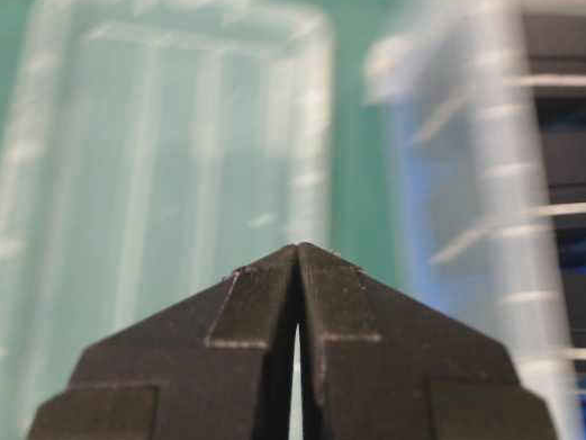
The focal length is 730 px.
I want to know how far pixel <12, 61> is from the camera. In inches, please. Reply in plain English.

In this image, the depth of pixel <12, 61> is roughly 19 in.

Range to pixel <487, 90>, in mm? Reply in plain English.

Pixel <487, 90> has a depth from the camera of 335 mm.

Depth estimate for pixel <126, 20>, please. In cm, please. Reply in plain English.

The distance between the lens and pixel <126, 20> is 50 cm.

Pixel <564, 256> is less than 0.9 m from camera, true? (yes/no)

Yes

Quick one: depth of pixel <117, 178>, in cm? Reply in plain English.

The distance between the lens and pixel <117, 178> is 45 cm.

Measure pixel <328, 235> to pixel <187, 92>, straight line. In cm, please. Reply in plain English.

As the crow flies, pixel <328, 235> to pixel <187, 92> is 13 cm.

